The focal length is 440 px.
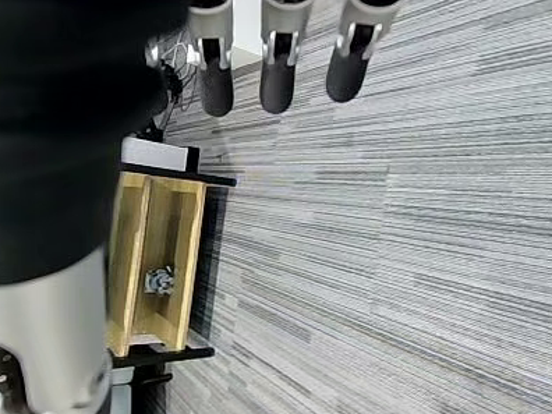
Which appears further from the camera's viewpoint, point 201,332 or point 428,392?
point 201,332

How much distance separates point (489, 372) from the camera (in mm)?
697

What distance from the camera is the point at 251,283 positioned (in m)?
1.135

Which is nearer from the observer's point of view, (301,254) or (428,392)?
(428,392)

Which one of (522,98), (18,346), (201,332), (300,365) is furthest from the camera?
(201,332)

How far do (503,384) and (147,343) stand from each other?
1.005 meters

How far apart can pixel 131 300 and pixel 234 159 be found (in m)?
0.489

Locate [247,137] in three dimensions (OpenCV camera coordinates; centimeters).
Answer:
(-7.9, -19.5, 122.2)

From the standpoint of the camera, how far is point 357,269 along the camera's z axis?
89.7cm

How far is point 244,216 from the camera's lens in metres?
1.188

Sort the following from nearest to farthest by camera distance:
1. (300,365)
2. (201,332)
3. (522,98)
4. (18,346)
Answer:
(18,346) < (522,98) < (300,365) < (201,332)

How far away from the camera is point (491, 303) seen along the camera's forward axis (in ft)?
2.316

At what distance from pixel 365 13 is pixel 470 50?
0.732 metres

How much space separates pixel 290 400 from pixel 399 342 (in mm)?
318

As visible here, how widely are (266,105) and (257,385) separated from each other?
3.324ft

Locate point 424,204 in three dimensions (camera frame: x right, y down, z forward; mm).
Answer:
(247, -5, 804)

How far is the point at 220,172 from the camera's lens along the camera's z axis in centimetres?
131.5

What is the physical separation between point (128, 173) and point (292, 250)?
488 mm

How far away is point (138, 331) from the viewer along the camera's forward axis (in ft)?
4.297

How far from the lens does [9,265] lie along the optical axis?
5.9cm

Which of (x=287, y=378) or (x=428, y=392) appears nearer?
(x=428, y=392)

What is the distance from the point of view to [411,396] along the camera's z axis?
2.581ft

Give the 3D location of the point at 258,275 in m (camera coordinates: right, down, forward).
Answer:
(-0.045, 0.174, 1.118)
